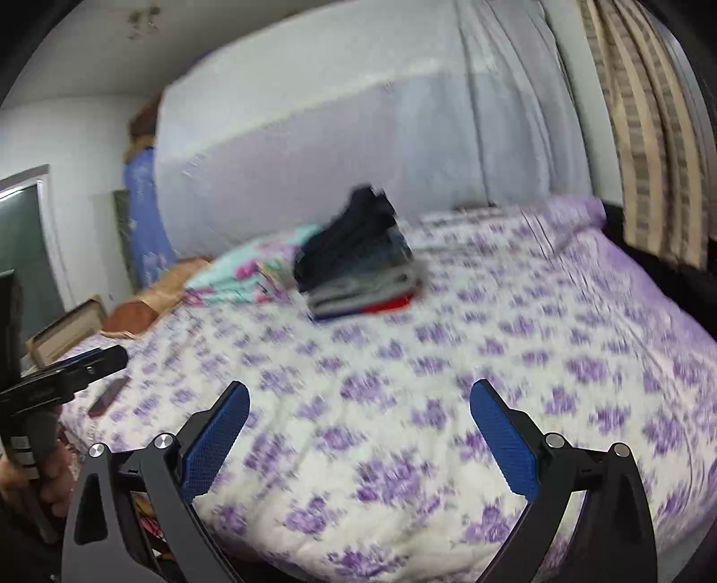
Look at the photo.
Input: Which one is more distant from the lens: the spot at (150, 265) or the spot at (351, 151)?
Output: the spot at (150, 265)
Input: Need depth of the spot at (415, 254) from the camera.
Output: 85.8cm
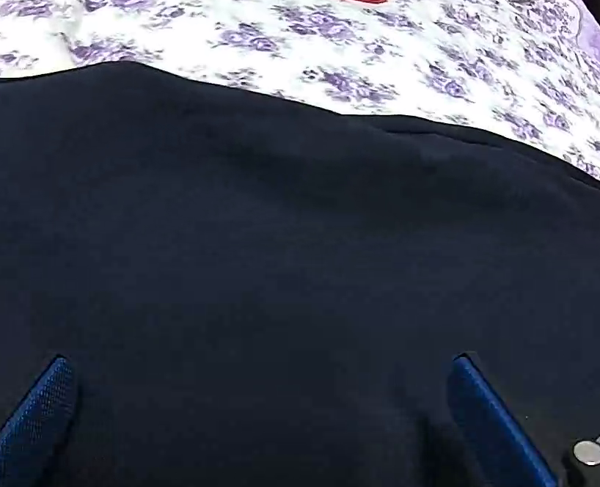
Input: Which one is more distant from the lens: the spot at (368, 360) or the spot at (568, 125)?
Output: the spot at (568, 125)
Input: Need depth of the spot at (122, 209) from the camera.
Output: 14.2cm
